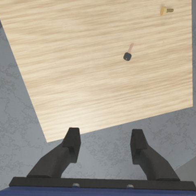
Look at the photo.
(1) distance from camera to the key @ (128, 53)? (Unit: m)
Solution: 0.362
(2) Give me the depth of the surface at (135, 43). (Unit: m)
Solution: 0.359
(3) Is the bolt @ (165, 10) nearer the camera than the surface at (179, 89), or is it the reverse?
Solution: bolt @ (165, 10)
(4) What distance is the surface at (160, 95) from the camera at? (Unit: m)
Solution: 0.403
